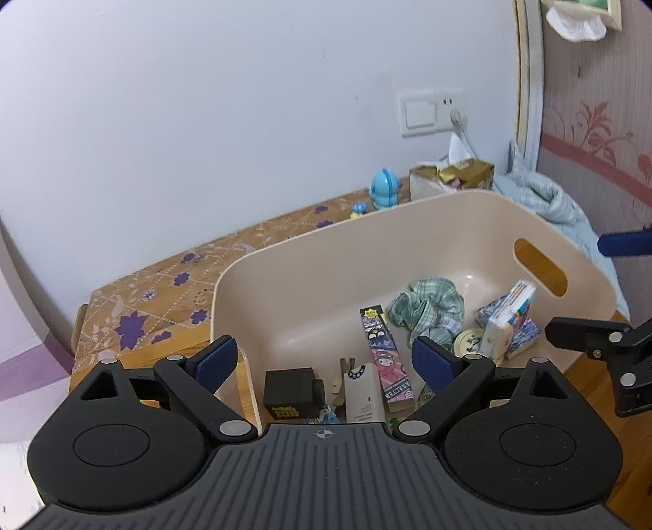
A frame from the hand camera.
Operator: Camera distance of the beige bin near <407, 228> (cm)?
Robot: roughly 29.9 cm
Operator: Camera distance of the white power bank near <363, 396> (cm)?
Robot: roughly 23.9 cm
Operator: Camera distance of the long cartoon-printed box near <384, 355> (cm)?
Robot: roughly 26.9 cm
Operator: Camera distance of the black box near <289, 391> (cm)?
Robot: roughly 22.3 cm
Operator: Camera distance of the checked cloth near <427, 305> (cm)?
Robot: roughly 27.9 cm
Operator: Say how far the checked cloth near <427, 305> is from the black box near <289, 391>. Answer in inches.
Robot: roughly 5.9 in
